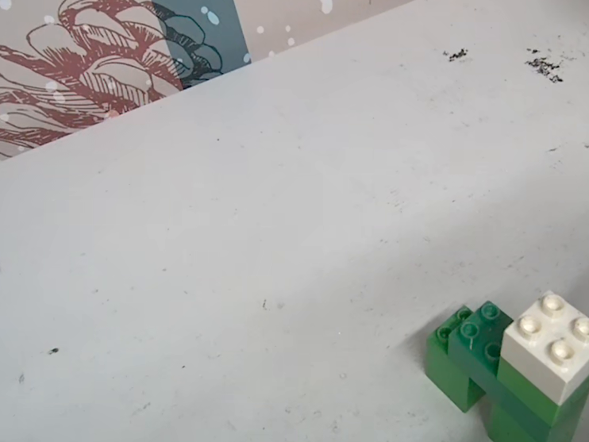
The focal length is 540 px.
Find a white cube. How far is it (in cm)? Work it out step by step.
Pixel: (552, 340)
Endpoints: (526, 378), (581, 313)
Apparent size = √((581 - 526)² + (378 - 313)²) = 85 px
Physical size ≈ 3.6 cm
Distance from the camera = focal length · physical size / apparent size = 540 · 3.6 / 85 = 22.9 cm
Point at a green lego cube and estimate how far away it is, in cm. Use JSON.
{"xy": [440, 369], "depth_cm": 30.8}
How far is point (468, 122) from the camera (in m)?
0.500
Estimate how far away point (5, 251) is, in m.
0.443
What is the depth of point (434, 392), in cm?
32.1
